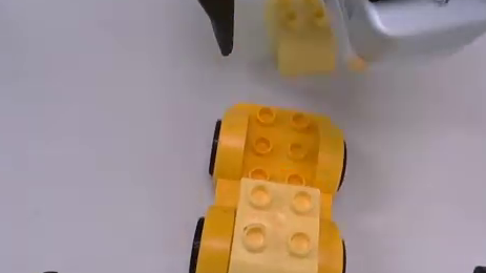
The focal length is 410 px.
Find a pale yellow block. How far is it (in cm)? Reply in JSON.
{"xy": [277, 248], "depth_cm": 15.0}
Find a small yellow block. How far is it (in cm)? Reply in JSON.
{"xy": [303, 48], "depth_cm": 22.8}
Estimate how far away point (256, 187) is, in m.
0.16
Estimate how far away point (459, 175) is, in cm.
22.1
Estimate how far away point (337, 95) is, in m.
0.24
